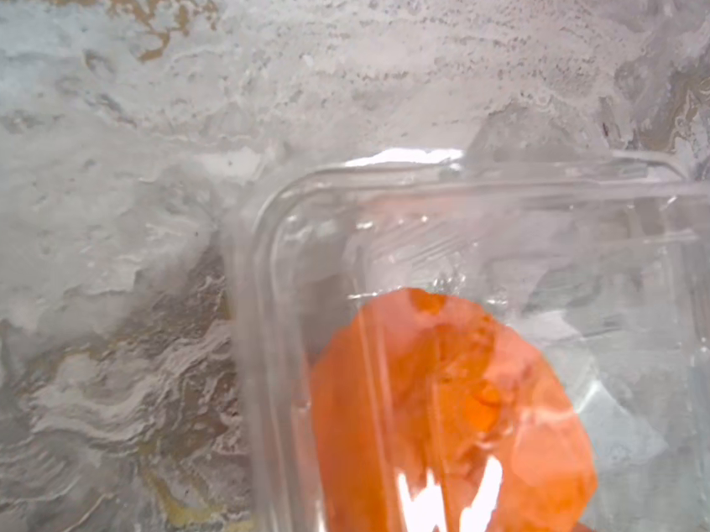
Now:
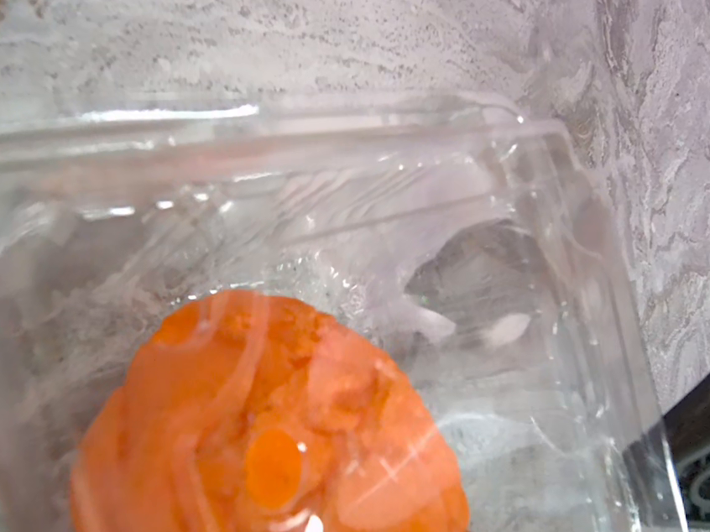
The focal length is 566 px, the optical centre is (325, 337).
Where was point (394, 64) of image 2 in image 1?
[509, 37]
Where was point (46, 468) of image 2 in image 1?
[225, 391]
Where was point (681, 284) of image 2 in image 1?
out of view
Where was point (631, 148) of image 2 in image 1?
out of view
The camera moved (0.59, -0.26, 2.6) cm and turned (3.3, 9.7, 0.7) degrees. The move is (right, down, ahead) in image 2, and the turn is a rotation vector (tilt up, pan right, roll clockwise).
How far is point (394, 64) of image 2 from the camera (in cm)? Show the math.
In image 1: (509, 37)
Lens distortion: small, but non-square pixels can throw off triangulation
Estimated depth ≈ 19.7 cm
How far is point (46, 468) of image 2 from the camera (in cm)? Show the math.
In image 1: (225, 391)
Lens distortion: small, but non-square pixels can throw off triangulation
Estimated depth ≈ 11.4 cm
